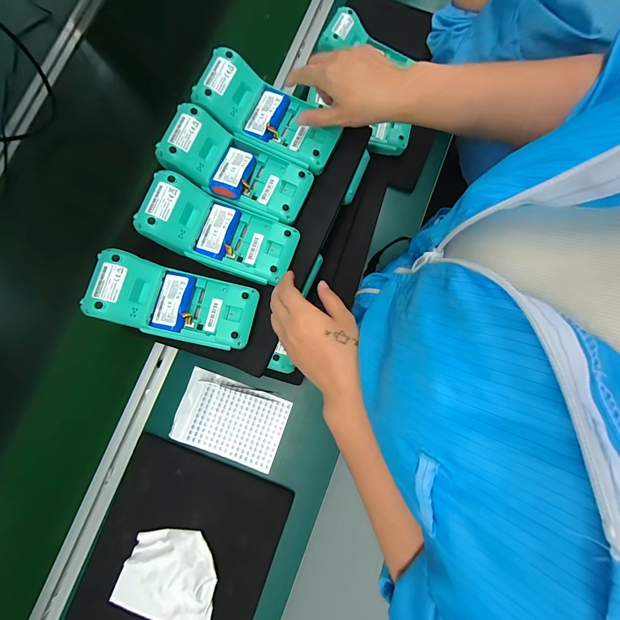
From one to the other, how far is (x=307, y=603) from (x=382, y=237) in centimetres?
208.5

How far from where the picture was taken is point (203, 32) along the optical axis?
3.536 ft

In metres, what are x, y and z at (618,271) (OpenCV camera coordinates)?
(0.131, -0.017, 0.138)

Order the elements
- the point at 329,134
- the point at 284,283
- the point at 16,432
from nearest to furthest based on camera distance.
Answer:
1. the point at 284,283
2. the point at 329,134
3. the point at 16,432

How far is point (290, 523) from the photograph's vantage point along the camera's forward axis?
47.1 cm

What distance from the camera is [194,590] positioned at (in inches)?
17.42

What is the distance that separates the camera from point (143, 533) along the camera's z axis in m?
0.469

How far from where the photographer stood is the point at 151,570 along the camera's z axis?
0.451 metres

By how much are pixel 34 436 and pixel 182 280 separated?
1.065 m

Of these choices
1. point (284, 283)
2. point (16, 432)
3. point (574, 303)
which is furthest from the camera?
point (16, 432)

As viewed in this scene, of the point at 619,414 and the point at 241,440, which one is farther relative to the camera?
the point at 241,440

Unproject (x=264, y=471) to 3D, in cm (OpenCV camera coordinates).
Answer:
(-6.8, 24.2, 48.8)

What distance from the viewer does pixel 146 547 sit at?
1.506ft

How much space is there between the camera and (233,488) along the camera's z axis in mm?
482

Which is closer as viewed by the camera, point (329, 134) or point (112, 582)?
point (329, 134)

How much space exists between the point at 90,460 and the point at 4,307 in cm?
59.0

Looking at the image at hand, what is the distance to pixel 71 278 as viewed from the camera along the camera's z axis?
121.6 centimetres

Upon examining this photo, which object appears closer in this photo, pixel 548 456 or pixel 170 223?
pixel 548 456

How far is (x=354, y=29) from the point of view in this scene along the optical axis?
533 millimetres

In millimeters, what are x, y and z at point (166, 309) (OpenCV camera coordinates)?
(-162, -1, 367)

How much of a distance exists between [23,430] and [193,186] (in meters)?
1.124

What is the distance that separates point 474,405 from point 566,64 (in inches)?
12.77

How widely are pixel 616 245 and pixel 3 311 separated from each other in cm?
150.1
